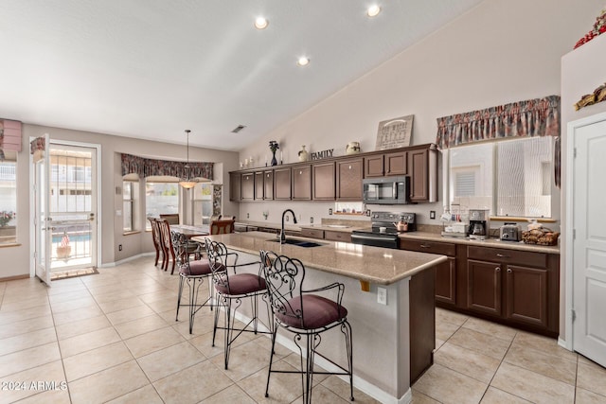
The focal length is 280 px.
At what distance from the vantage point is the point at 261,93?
4.89 m

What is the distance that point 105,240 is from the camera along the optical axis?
18.7 ft

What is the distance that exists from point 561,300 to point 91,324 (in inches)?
191

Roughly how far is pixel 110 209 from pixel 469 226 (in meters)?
6.39

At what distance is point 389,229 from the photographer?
4285mm

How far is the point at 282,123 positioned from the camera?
6395 mm

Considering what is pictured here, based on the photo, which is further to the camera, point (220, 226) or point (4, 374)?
point (220, 226)

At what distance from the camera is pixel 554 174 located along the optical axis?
3199 millimetres

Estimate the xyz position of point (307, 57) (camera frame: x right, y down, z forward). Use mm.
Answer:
(61, -2084, 4086)

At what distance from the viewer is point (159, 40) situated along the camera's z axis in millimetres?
3275

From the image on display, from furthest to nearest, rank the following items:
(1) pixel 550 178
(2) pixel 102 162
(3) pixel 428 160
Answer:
(2) pixel 102 162 > (3) pixel 428 160 > (1) pixel 550 178

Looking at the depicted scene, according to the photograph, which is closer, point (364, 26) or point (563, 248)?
point (563, 248)

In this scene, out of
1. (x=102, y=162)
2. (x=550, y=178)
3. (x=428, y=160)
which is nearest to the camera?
(x=550, y=178)

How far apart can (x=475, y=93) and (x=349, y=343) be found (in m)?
3.57

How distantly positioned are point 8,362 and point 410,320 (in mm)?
3367

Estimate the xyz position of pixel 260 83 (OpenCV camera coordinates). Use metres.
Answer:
(-0.68, -1.91, 4.58)

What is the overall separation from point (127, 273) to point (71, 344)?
8.88 feet

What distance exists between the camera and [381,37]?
3982mm

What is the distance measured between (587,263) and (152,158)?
7.50 metres

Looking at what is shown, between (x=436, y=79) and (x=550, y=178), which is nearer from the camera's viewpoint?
(x=550, y=178)

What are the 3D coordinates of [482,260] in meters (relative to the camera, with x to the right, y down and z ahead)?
(2.03, 0.66, 3.21)

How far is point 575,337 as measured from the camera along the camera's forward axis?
255 centimetres

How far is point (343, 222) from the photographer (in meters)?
5.28
